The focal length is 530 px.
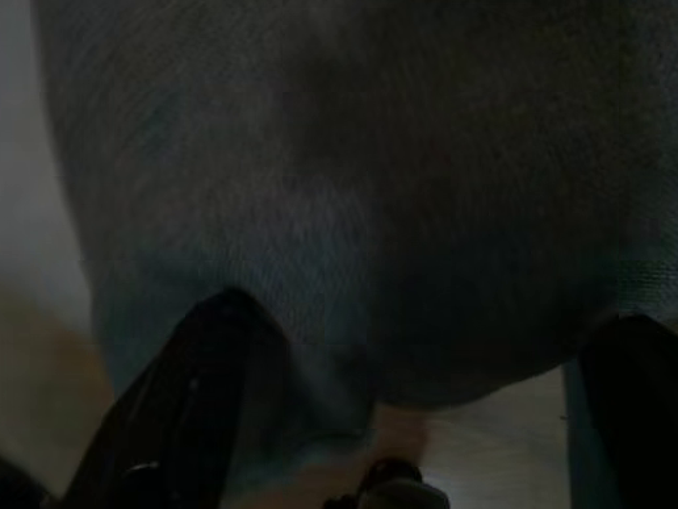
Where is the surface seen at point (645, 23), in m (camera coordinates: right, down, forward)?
(0.044, -0.033, 0.072)

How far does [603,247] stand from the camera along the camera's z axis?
0.270 feet

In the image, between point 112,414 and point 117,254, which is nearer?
point 112,414

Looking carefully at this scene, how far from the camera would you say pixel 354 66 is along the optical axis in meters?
0.080

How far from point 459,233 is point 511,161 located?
0.54 inches

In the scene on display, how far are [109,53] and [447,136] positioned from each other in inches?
2.39

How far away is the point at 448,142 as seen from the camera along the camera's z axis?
7.9 cm

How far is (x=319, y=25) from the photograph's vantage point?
0.266 feet

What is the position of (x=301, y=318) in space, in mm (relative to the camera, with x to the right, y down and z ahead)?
(-7, 11, 95)

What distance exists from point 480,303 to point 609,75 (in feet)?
0.132

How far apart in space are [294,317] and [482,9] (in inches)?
2.31

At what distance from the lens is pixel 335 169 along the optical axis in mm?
81

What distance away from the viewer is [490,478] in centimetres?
59.8

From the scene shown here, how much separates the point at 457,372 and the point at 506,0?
63 mm

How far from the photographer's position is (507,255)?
3.32 inches

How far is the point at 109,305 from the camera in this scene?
10.9 centimetres

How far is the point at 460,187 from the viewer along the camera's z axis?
0.080 m

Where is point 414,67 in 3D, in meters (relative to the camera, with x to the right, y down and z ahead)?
(0.011, -0.028, 0.079)
